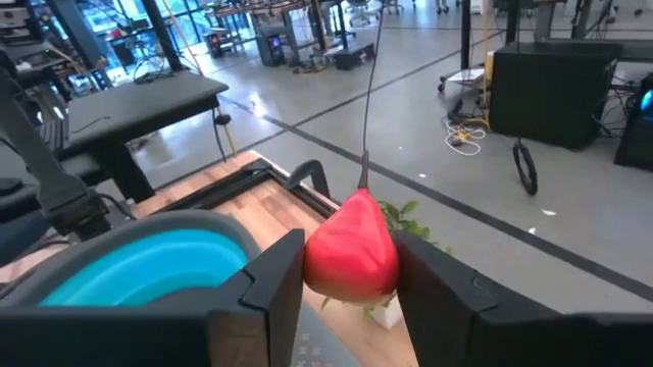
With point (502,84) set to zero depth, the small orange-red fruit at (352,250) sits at -2.0 m.
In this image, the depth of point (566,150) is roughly 2.0 m.
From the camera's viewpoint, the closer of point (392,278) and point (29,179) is point (392,278).
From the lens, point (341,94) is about 3.6 m away.
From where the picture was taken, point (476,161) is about 2.1 m away.
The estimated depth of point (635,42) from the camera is 1.8 m.
